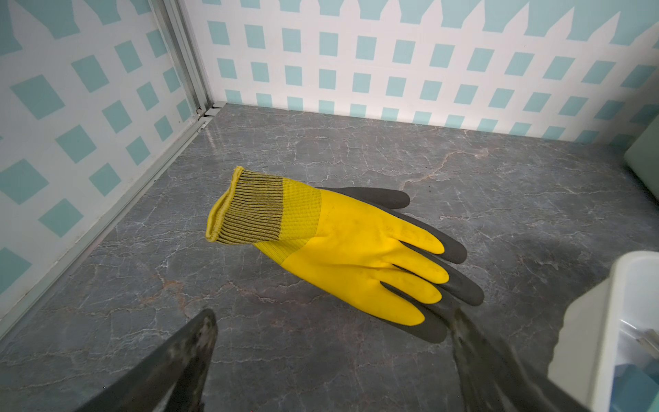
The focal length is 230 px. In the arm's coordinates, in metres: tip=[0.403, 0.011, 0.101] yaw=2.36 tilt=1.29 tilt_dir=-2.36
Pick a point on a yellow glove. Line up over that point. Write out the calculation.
Yellow glove: at (333, 238)
Going straight down, the gripper lands at: (328, 381)
Offset right in the picture ≈ 0.002 m
Offset up in the picture ≈ 0.091 m
Picture right, in the arm's axes = (cos(yaw), sin(yaw)) = (cos(2.36), sin(2.36)) = (-0.710, 0.704)
Picture up, in the arm's axes = (-sin(yaw), cos(yaw)) = (-0.704, -0.710)
Move = offset right × picture right + offset up × picture up = 0.002 × (-0.710, 0.704) + 0.091 × (-0.704, -0.710) = (-0.065, -0.063) m
Target = tip + move = (0.403, 0.011) + (-0.065, -0.063) = (0.338, -0.052) m
Length of the move = √((-0.065)² + (-0.063)²) = 0.091 m
Lined up to begin with (within 0.02 m)? 0.091 ≥ 0.02, so no
